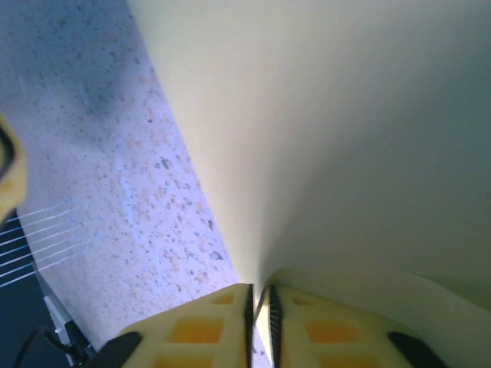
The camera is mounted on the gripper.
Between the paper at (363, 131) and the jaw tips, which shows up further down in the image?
the jaw tips

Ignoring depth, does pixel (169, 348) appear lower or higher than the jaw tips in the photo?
lower

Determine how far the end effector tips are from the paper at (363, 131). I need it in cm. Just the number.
5.9

